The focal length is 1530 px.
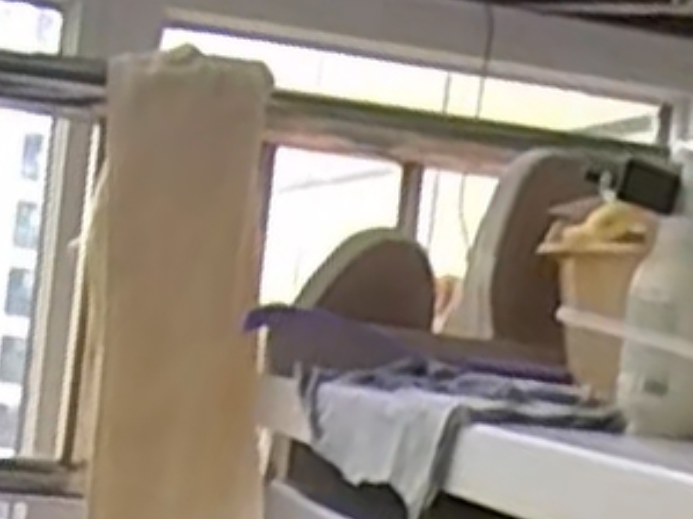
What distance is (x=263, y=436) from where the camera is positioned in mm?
1105

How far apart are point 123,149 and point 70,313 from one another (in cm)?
12.8

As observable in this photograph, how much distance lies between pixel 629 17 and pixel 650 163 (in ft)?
1.554

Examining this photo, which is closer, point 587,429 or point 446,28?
point 587,429

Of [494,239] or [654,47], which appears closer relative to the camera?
[494,239]

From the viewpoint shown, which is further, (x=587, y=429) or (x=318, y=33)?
(x=318, y=33)

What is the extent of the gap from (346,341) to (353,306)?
1.01 inches

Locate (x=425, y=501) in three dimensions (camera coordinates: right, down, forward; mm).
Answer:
(41, 126, 802)

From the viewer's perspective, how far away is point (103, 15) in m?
1.198

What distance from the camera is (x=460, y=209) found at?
119.4 cm

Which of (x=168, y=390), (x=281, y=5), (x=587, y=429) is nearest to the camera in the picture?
(x=587, y=429)

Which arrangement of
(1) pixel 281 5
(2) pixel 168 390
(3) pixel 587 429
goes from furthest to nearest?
(1) pixel 281 5 > (2) pixel 168 390 > (3) pixel 587 429

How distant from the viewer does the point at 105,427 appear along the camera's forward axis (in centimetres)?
107.9

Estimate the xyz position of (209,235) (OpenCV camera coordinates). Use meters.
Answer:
(-0.098, -0.017, 1.088)

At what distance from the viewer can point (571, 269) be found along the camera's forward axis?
3.494ft

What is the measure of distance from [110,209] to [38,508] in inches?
9.32

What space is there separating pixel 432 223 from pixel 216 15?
10.07 inches

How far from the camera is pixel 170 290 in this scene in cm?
108.0

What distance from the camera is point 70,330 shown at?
109.7 cm

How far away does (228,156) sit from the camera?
1082 mm

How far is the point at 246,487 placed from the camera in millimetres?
1103

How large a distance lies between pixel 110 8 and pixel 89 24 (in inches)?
0.85

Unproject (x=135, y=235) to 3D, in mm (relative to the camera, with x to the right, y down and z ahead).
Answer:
(-149, -17, 1071)
